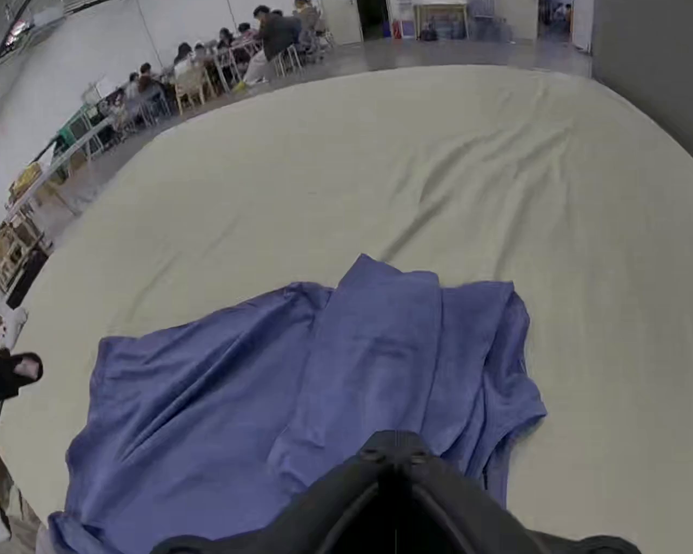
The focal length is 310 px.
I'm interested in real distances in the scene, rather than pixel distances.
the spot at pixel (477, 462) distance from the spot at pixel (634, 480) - 14.1 cm
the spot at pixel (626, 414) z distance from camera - 16.4 cm
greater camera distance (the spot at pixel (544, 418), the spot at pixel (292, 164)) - the spot at pixel (292, 164)
